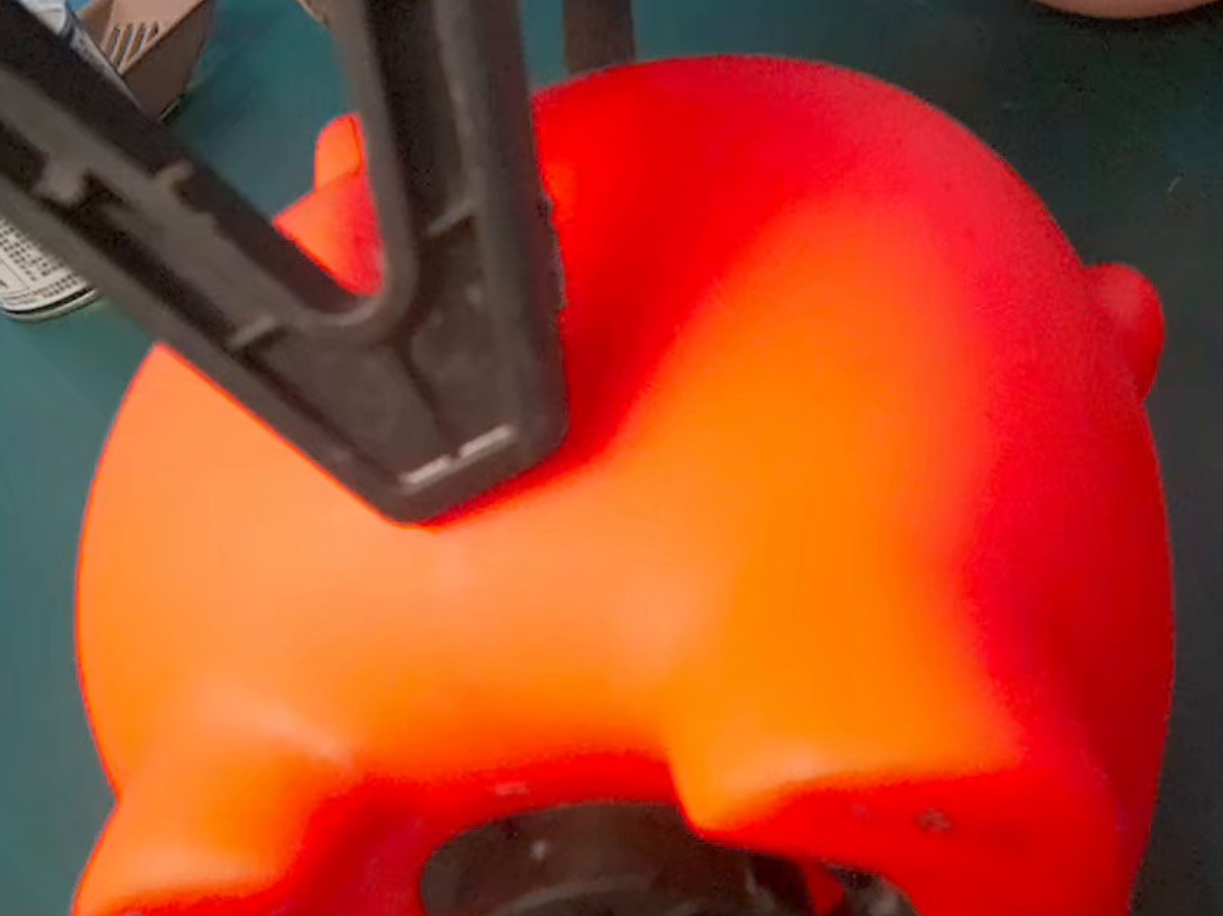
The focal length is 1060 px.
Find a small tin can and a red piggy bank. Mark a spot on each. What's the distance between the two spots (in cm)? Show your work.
Small tin can: pixel (38, 300), depth ≈ 33.6 cm
Red piggy bank: pixel (815, 615), depth ≈ 7.7 cm
Difference in the image plane ≈ 20.0 cm
Depth difference = 33.6 − 7.7 = 25.9 cm
Total distance = √(difference in the image plane² + depth difference²) = √(20.0² + 25.9²) = 32.7 cm
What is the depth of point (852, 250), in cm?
9.3
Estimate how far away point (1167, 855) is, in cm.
13.4
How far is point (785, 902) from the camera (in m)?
0.084
